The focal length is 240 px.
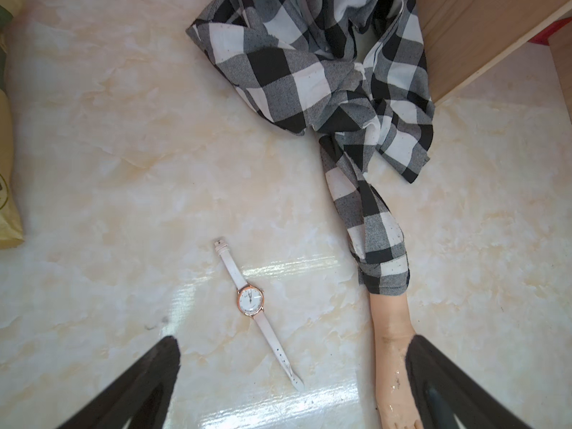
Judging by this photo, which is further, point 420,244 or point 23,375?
point 420,244

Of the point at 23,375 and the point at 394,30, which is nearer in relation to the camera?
the point at 23,375

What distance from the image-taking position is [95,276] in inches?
9.92

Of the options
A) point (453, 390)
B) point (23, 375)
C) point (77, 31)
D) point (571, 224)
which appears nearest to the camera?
point (453, 390)

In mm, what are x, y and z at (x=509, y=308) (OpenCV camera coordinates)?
(344, 135, 357)

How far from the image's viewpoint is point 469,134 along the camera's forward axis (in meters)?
0.39

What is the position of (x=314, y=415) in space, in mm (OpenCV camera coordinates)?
(33, 213, 276)

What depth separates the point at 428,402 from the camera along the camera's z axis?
0.08 meters

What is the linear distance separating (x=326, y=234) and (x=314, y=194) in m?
0.05

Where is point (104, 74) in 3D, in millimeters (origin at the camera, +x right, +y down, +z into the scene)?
(-207, -150, 284)

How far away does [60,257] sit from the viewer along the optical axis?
248mm

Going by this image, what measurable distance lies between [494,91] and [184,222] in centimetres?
56.3

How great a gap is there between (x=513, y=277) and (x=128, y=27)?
636 mm

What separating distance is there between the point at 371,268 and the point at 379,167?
14.4cm

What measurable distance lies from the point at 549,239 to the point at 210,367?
565 mm

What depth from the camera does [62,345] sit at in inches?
9.37

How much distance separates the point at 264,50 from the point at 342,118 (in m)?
0.11

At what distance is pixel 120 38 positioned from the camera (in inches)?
11.59

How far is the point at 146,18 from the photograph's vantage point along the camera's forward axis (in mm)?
306

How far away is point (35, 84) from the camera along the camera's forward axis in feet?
0.88

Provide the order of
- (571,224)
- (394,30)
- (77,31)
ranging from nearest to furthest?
(77,31) → (394,30) → (571,224)

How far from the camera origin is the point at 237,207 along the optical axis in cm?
29.3

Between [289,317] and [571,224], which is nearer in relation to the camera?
[289,317]
